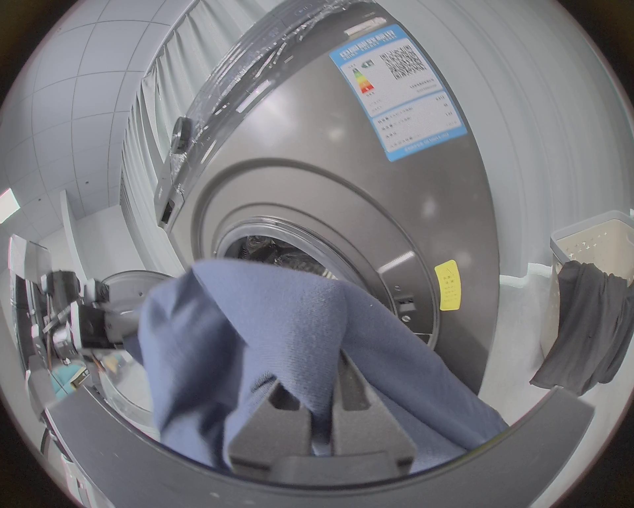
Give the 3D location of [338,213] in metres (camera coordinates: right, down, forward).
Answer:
(0.020, -0.038, 0.160)

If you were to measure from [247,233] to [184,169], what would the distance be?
6.27 inches

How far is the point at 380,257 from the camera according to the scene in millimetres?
161

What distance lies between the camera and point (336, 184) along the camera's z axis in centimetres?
14.6

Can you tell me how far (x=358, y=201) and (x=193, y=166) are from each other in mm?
246

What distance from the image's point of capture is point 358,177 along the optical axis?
0.133 metres

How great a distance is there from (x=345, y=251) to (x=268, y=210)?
0.341 feet

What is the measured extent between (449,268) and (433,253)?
0.021 metres

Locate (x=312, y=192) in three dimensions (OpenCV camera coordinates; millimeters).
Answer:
(-4, -59, 162)

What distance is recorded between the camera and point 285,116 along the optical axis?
5.16 inches

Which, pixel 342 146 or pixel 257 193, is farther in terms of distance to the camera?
pixel 257 193

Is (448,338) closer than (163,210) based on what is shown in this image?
Yes

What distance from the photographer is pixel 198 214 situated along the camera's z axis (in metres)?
0.260

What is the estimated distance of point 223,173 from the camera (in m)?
0.192

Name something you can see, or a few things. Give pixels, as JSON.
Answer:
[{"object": "cloth", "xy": [264, 317]}]

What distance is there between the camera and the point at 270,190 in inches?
7.21

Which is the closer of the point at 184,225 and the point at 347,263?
the point at 347,263

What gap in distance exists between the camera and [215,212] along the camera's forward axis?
0.246 metres
